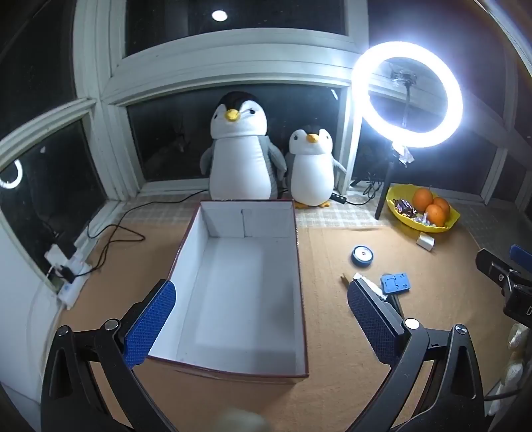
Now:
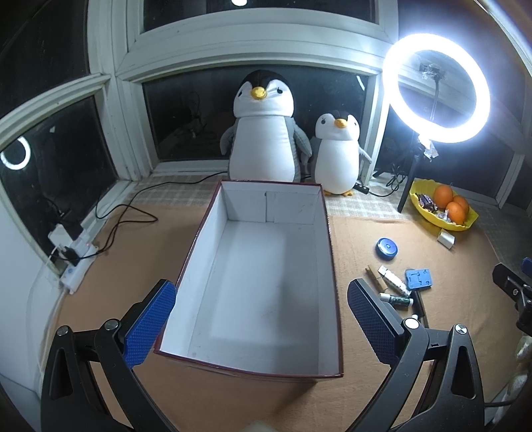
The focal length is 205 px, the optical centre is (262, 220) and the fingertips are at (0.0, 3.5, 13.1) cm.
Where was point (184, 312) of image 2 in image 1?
[171, 321]
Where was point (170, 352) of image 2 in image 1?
[161, 356]
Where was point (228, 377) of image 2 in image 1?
[214, 380]
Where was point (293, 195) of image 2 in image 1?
[267, 211]
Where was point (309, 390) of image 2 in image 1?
[288, 391]
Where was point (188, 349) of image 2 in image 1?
[175, 356]
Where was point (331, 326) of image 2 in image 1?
[300, 332]
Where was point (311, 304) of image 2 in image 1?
[288, 312]
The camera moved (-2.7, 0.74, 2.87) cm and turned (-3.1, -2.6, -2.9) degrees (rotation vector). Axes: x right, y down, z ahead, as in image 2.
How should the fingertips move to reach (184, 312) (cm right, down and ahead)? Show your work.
In image 1: (171, 321)
Lens distortion: too large to triangulate
Estimated depth: about 23.3 cm
Right of the camera: about -10.1 cm
Down from the camera: about 11.8 cm
From the fingertips = (right, down, depth) - fingertips = (-10.1, 11.8, 23.3) - (0.0, 3.5, 13.1) = (-10.1, 8.3, 10.2) cm
Between the fingers? no
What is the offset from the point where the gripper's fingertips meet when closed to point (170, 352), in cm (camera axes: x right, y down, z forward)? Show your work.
In image 1: (161, 356)
Lens distortion: too large to triangulate
Estimated depth: about 18.4 cm
Right of the camera: about -10.7 cm
Down from the camera: about 15.2 cm
From the fingertips = (right, down, depth) - fingertips = (-10.7, 15.2, 18.4) - (0.0, 3.5, 13.1) = (-10.7, 11.7, 5.3) cm
Between the fingers? no
